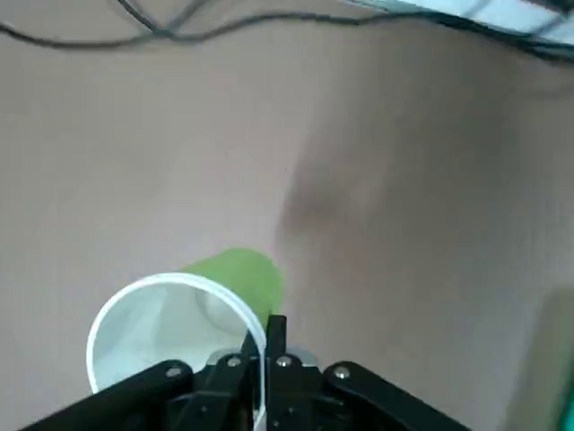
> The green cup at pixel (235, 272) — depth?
About 0.158 meters.
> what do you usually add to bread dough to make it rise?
Yeast
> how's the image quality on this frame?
It's a bit soft and low-res, with dim, uneven light and soft shadows on the surface.
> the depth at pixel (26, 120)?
It's roughly 0.345 meters from the lens.
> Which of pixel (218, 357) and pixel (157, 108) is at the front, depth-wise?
Should be pixel (218, 357).
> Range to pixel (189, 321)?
0.180 meters.
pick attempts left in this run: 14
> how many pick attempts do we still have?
14 attempts
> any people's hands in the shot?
No, none visible.
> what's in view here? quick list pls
A green cup with a white inside, a black gripper, some dark cables and a plain beige-grey surface.
